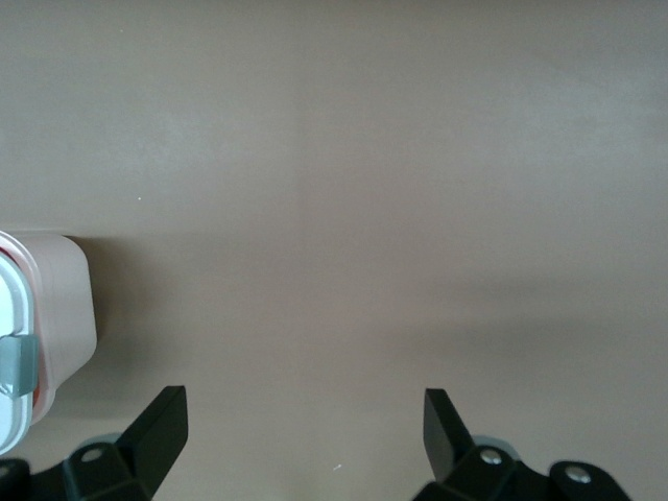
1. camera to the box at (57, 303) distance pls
It's about 18.6 inches away.
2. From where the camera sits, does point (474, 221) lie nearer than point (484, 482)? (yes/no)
No.
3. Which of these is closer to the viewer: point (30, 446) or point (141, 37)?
The nearer one is point (141, 37).
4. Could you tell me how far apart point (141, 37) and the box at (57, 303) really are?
Best guess: 14.0 inches.
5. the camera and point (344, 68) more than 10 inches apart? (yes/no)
Yes.
